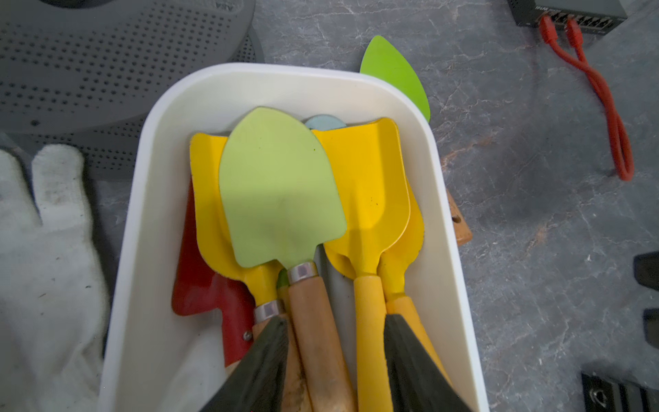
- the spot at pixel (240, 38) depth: 5.6 in
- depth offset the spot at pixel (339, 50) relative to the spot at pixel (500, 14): -2.7 in
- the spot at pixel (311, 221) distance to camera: 5.8 in
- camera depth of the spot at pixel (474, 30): 11.3 in
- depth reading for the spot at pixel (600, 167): 10.4 in
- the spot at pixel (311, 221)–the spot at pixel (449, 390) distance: 4.1 in
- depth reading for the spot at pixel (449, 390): 2.4 in
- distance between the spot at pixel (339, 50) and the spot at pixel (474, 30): 7.2 in
